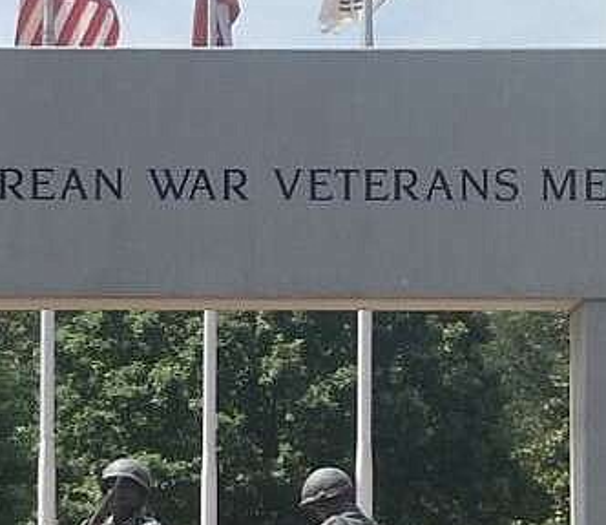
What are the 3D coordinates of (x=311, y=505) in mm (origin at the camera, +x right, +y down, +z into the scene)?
(51, 1486, 13546)

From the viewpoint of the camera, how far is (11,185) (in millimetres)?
10448

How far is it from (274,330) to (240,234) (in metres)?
32.7

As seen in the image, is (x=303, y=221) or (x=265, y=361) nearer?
(x=303, y=221)

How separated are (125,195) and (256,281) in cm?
74

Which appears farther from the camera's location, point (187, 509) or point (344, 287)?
point (187, 509)

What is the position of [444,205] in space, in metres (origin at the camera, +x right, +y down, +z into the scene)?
(0.66, -0.27, 10.53)

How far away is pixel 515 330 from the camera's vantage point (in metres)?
62.4

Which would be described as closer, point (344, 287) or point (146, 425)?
point (344, 287)

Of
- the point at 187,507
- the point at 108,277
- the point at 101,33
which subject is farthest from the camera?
the point at 187,507

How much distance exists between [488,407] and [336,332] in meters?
3.86

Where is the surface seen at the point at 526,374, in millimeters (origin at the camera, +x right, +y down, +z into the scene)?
(6091, 3064, 60919)

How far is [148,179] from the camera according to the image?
1048cm

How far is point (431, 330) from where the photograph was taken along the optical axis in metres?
44.5

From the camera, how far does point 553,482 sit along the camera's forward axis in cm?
4466

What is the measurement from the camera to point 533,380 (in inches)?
2390

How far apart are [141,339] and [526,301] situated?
32684 millimetres

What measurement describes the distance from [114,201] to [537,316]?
51.0m

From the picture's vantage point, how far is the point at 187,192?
34.3 feet

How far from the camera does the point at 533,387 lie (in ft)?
198

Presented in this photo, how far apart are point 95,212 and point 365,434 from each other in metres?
10.2

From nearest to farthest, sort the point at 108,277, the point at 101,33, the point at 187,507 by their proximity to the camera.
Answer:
1. the point at 108,277
2. the point at 101,33
3. the point at 187,507

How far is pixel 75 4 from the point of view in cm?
1950
